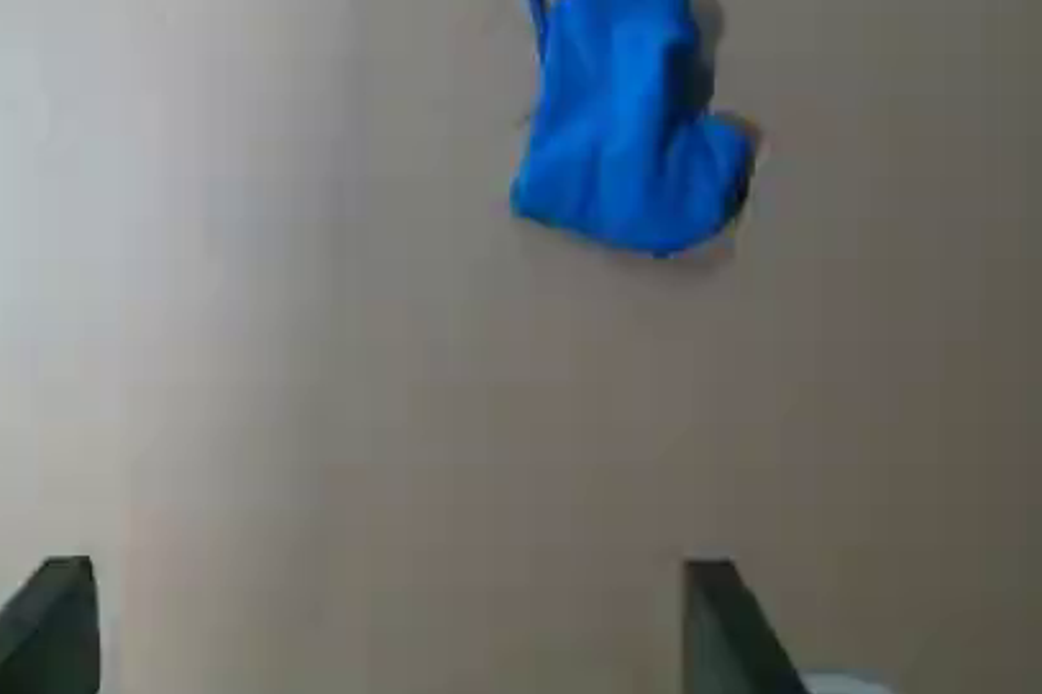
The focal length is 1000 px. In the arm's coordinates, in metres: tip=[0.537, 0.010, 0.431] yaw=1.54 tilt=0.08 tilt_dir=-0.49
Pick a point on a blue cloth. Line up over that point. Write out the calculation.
Blue cloth: pixel (633, 167)
Spot straight below the gripper: (465, 177)
Error right in the picture ≈ 0.094 m
Error up in the picture ≈ 0.009 m
Picture right, in the arm's axes = (cos(yaw), sin(yaw)) = (cos(1.54), sin(1.54)) = (0.031, 1.000)
Picture up, in the arm's axes = (-sin(yaw), cos(yaw)) = (-1.000, 0.031)
Move = error right × picture right + error up × picture up = 0.094 × (0.031, 1.000) + 0.009 × (-1.000, 0.031) = (-0.006, 0.094) m
Goal = tip + move = (0.537, 0.010) + (-0.006, 0.094) = (0.531, 0.104) m
Distance to move = √((-0.006)² + 0.094²) = 0.094 m
Already lined up (within 0.02 m)? 0.094 ≥ 0.02, so no
